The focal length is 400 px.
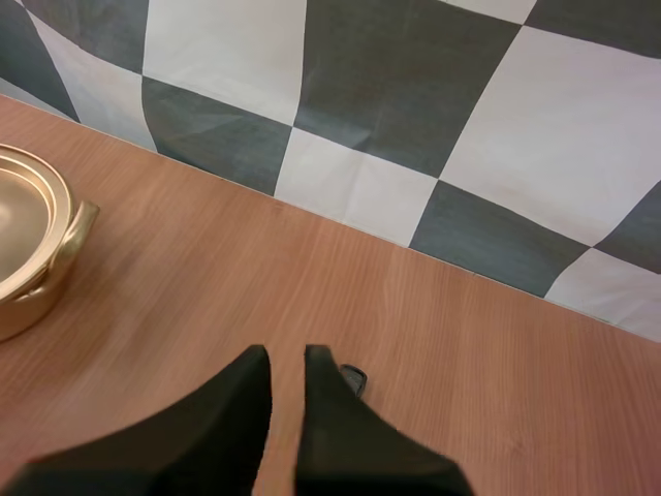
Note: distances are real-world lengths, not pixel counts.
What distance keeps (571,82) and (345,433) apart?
323 mm

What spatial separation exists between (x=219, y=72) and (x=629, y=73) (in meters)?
0.338

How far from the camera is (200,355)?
0.318 m

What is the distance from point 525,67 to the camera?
11.53 inches

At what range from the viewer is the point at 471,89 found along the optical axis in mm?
322

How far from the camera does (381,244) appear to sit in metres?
0.428

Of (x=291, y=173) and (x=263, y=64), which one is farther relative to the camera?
(x=291, y=173)

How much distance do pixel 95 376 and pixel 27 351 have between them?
2.12 inches

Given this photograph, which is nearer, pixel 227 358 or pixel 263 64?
pixel 227 358

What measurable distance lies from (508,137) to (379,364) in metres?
0.223

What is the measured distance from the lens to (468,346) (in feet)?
1.226

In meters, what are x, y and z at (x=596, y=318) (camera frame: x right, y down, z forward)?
(0.283, 0.072, 0.426)

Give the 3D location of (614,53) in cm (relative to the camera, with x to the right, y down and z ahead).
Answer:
(19.0, -13.5, 26.9)

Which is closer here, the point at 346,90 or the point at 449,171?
the point at 346,90

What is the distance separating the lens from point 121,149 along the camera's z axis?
43.4 centimetres

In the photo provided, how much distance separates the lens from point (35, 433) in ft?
0.868

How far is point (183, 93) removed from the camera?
0.402 m
